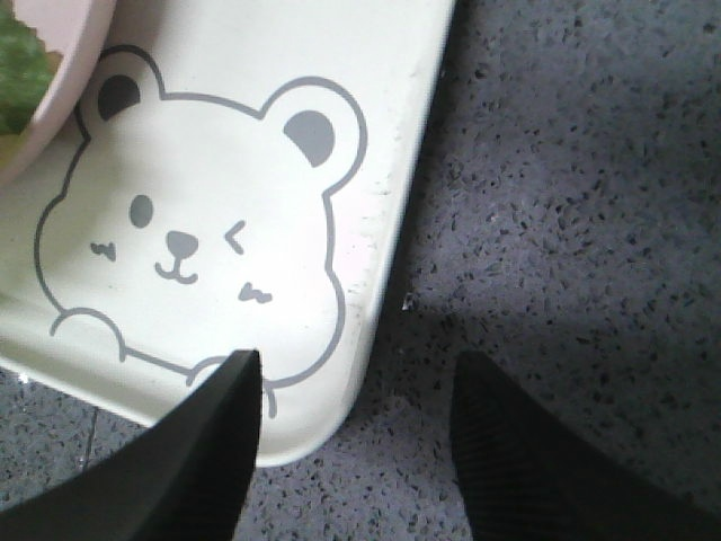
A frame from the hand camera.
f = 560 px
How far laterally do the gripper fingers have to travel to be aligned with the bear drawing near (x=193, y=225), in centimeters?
Left 5.1 centimeters

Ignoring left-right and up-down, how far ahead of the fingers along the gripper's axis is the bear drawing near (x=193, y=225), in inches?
~2.6 inches

